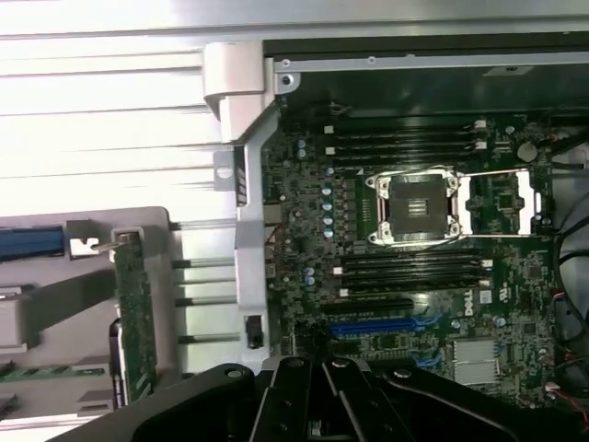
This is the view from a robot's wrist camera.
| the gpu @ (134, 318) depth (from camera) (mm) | 315 |
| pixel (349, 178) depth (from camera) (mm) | 360 |
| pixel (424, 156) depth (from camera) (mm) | 359 |
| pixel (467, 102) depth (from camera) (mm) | 325 |
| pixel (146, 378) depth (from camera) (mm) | 330 |
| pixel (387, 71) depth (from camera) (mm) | 214 |
